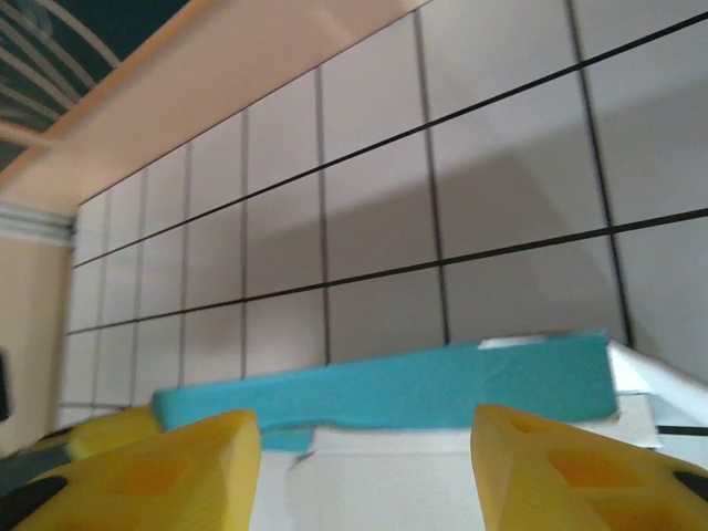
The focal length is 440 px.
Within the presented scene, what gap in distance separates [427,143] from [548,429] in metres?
0.259

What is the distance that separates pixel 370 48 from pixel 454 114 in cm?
10.7

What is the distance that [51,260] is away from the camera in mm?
729

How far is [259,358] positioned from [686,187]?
12.60 inches

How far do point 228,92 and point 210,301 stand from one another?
205mm

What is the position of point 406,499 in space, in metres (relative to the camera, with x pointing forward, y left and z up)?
(0.278, -0.034, -0.147)

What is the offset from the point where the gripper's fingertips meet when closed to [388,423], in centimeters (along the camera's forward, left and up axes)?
(7.0, -1.1, -2.3)

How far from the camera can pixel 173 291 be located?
0.480 m

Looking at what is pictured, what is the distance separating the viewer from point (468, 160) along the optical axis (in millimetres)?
286

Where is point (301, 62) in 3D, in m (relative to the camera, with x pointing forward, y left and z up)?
(0.383, 0.046, 0.183)

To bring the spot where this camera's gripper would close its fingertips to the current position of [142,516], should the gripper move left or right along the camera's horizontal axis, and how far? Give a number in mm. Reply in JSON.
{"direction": "left", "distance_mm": 29}

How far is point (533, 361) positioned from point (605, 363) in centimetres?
2.1

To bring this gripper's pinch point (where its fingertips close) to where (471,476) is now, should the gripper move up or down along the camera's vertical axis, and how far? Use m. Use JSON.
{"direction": "down", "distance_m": 0.087}

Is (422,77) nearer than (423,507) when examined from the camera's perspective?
No

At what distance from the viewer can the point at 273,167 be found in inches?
15.94

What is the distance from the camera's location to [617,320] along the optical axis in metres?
0.222

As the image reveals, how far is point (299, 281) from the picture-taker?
36.5 centimetres

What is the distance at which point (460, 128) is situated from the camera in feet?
0.958

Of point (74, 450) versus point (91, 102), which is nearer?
point (74, 450)

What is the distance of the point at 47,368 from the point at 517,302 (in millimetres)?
749

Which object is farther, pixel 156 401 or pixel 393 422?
pixel 156 401

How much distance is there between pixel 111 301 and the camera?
0.569m

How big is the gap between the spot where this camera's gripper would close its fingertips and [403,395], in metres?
0.071

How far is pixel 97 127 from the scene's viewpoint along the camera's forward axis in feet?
1.544

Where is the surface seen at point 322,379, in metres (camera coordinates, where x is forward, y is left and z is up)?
(0.175, 0.012, -0.044)

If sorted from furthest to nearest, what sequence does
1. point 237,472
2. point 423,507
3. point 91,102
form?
point 91,102, point 423,507, point 237,472

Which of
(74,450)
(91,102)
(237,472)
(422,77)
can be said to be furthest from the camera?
(91,102)
